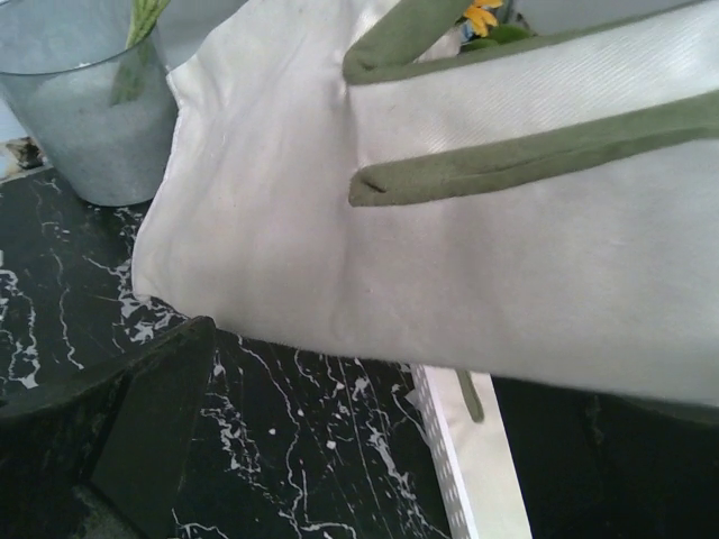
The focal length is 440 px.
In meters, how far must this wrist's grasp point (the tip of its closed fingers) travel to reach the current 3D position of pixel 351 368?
0.25

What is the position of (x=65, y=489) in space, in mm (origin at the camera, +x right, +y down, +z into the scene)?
(-48, 36, 73)

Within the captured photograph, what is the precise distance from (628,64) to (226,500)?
0.35 metres

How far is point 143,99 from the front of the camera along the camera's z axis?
42.6 centimetres

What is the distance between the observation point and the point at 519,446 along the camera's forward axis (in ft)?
0.39

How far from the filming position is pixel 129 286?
430mm

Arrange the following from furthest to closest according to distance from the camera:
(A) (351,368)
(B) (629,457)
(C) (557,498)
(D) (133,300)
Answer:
(D) (133,300) → (A) (351,368) → (C) (557,498) → (B) (629,457)

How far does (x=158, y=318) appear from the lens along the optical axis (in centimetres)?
41.2

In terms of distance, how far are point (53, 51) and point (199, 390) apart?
1.676ft

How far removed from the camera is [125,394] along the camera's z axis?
0.09 meters

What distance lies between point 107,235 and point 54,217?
0.230ft

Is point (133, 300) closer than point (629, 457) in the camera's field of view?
No

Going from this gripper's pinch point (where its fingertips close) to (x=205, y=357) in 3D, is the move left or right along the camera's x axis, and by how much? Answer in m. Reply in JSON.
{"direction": "left", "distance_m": 0.046}

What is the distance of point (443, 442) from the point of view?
0.994 feet

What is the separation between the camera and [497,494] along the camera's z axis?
1.021 ft

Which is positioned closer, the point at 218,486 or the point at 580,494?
the point at 580,494

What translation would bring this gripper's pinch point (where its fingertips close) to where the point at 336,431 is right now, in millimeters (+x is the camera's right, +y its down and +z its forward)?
(-11, 110, 207)

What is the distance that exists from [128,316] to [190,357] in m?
0.33

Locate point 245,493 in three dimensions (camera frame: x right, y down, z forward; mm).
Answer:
(-79, 166, 329)

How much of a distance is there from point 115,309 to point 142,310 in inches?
1.01

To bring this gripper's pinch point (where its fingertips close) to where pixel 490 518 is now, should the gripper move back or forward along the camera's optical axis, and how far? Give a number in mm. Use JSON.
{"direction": "forward", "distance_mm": 151}

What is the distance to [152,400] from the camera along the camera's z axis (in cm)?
10.4

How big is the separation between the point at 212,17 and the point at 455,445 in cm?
50.7

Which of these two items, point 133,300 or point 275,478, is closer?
point 275,478

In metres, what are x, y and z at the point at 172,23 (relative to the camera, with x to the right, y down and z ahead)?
(-0.201, -0.282, 0.490)

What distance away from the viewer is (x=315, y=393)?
374 mm

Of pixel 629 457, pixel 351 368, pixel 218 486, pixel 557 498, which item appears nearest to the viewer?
pixel 629 457
